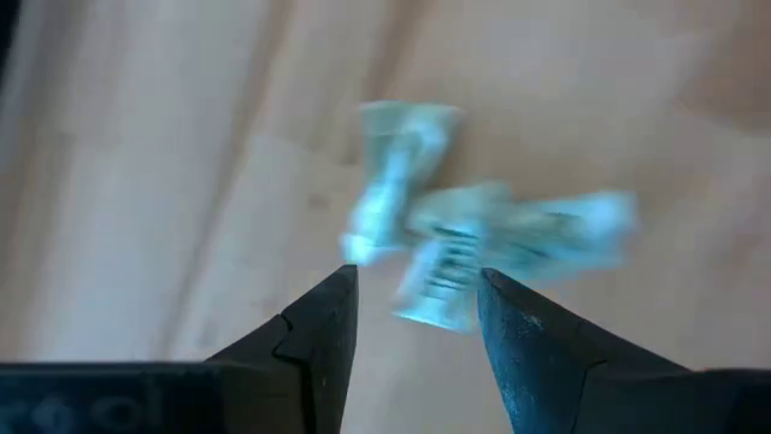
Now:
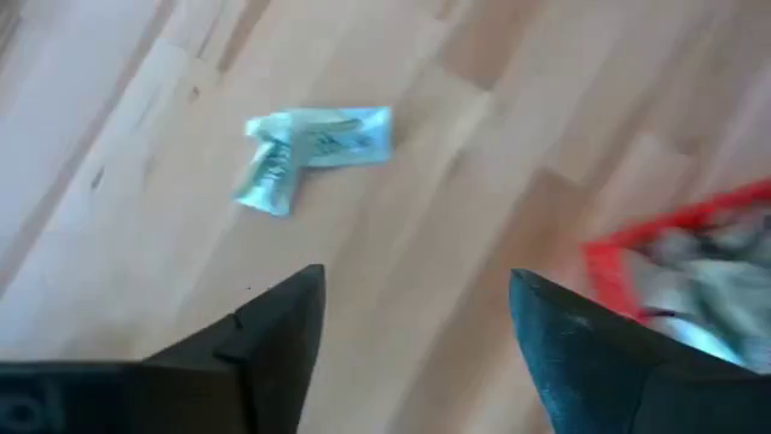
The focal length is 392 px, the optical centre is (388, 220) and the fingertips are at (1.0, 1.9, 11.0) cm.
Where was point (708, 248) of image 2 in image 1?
out of view
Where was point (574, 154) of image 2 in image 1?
out of view
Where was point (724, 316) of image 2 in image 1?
out of view
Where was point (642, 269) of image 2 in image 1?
out of view
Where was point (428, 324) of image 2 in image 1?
out of view
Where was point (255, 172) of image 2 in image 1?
[428, 275]
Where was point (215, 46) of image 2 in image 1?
[336, 128]
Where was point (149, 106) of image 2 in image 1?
[254, 228]
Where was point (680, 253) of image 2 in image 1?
out of view
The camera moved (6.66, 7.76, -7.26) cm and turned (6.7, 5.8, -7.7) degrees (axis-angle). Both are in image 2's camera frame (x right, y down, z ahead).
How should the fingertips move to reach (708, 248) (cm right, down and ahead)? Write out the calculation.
In image 1: out of view, so can't triangulate
Estimated depth ~ 20.0 cm
Right of the camera ~ 16.6 cm
Down from the camera ~ 1.5 cm
Offset = (right, down, depth) - fingertips = (16.6, 1.5, 20.0) - (1.0, 1.9, 11.0) = (15.6, -0.4, 9.0) cm
If I closed now, would that point be between the fingertips? no
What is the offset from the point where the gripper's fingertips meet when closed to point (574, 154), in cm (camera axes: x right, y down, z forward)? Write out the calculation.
In image 1: out of view, so can't triangulate
Estimated depth ~ 22.7 cm
Right of the camera = (x - centre x) * depth / focal length = (574 - 388) * 22.7 / 392 = 10.8 cm
Down from the camera = (y - centre y) * depth / focal length = (154 - 220) * 22.7 / 392 = -3.8 cm
Offset = (right, down, depth) - fingertips = (10.8, -3.8, 22.7) - (1.0, 1.9, 11.0) = (9.8, -5.7, 11.7) cm
If I closed now, would that point be between the fingertips? no
